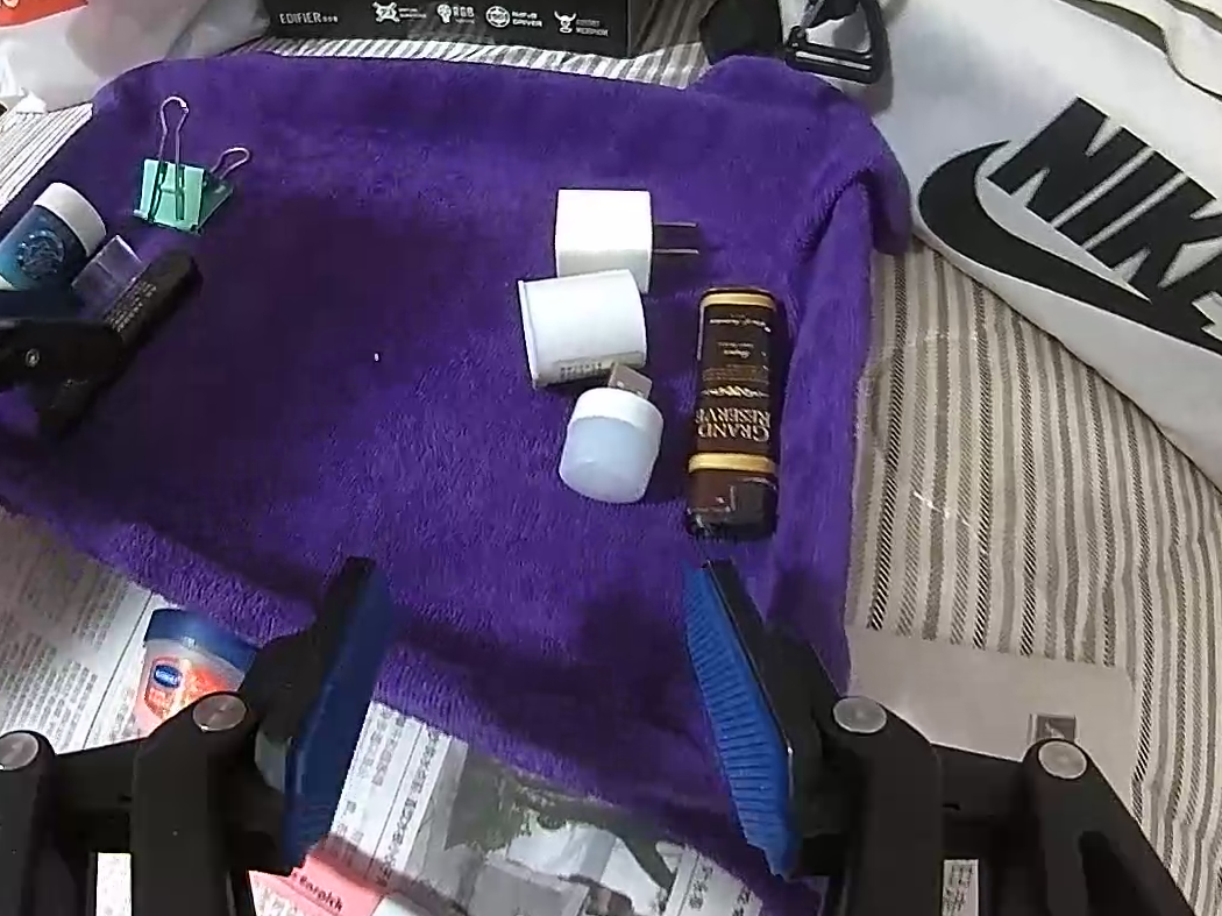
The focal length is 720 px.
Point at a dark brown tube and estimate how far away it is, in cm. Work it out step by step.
Location: (737, 412)
Edge pixels: (694, 410), (778, 417)
Apparent size = sqrt((778 - 694)**2 + (417 - 410)**2) = 84 px
Actual size ~ 2.3 cm
Depth = focal length * actual size / apparent size = 720 * 2.3 / 84 = 19.7 cm
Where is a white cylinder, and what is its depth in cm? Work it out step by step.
Location: (583, 331)
Edge pixels: (523, 337), (645, 321)
Apparent size = sqrt((645 - 523)**2 + (337 - 321)**2) = 123 px
Actual size ~ 3.2 cm
Depth = focal length * actual size / apparent size = 720 * 3.2 / 123 = 18.7 cm
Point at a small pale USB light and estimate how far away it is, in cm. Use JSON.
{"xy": [612, 441], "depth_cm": 17.1}
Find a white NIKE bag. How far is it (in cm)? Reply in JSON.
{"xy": [1107, 127], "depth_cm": 13.9}
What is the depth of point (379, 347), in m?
0.22
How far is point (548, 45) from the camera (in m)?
0.33
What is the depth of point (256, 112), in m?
0.28
